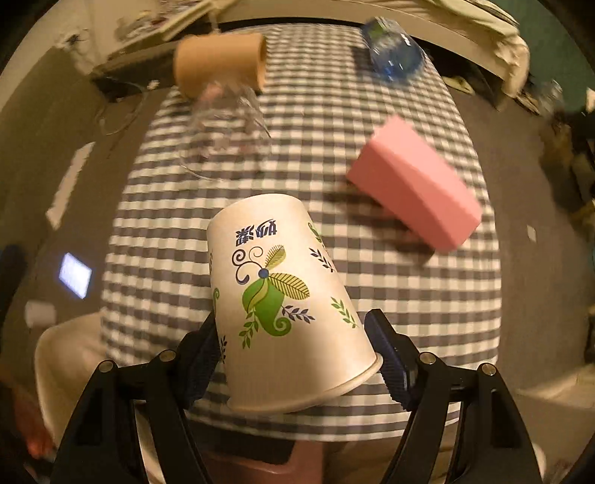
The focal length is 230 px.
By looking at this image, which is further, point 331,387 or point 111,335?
point 111,335

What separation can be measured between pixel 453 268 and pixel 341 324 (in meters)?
0.149

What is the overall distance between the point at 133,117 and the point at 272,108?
0.626m

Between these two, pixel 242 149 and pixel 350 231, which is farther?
pixel 242 149

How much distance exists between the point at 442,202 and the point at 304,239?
10.1cm

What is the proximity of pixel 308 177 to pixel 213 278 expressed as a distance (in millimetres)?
131

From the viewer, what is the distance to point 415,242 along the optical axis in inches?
6.80

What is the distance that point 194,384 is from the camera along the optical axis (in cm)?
6.5

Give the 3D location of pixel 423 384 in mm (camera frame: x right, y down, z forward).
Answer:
(44, 49, 61)

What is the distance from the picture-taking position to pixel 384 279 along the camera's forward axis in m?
0.166

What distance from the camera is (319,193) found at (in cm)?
18.8

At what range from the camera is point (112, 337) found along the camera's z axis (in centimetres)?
15.7

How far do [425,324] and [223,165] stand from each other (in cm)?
22.2

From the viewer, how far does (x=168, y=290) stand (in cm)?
16.9

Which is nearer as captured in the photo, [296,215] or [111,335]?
[296,215]

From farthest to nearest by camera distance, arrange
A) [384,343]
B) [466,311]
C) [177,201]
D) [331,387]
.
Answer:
[177,201] > [466,311] > [384,343] > [331,387]

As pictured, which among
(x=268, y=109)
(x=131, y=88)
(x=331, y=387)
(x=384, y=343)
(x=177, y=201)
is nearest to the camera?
(x=331, y=387)

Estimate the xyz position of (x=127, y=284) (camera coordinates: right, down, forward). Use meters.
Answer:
(-0.159, 0.038, 0.171)

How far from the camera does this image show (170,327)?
0.527ft

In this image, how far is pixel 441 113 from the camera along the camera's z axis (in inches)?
8.39

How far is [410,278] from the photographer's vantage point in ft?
0.543

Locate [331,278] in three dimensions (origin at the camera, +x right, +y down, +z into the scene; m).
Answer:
(0.013, 0.014, 0.087)

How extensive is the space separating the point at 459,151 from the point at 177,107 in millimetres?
340
